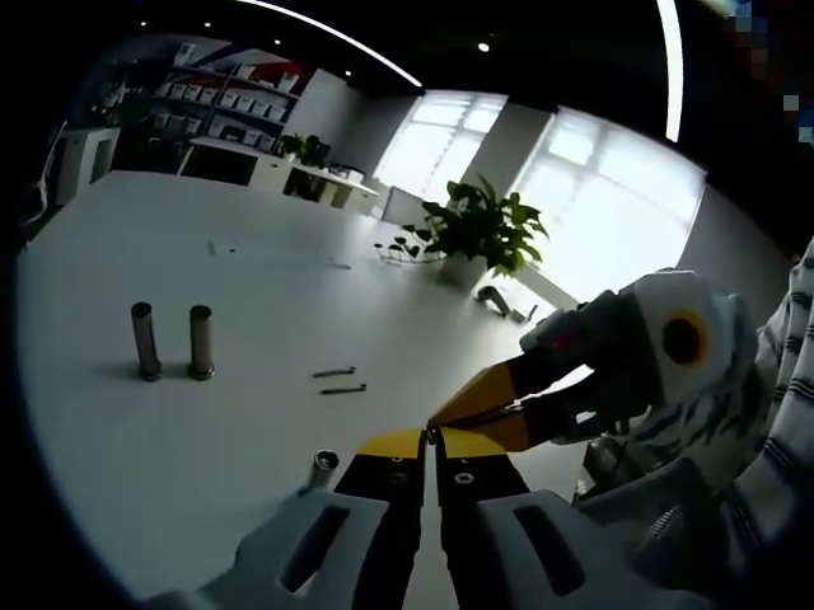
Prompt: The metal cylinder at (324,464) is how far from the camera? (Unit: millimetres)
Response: 124

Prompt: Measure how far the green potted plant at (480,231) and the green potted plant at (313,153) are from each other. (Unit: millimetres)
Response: 3321

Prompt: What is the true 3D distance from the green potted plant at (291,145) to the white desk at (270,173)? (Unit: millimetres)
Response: 589

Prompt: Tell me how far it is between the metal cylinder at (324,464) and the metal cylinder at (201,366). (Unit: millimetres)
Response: 146

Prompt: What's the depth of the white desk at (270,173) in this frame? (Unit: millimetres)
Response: 2122

